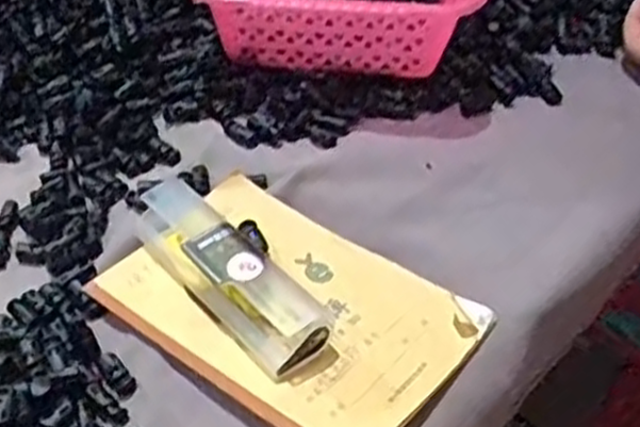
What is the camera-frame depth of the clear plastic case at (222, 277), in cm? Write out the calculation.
Edges: (147, 189), (314, 358)
Real size across the view: about 14.6 cm
Apparent size = sqrt((314 - 147)^2 + (358 - 189)^2) = 238 px
Focal length: about 800 px
Depth = focal length * real size / apparent size = 800 * 14.6 / 238 = 49.1 cm
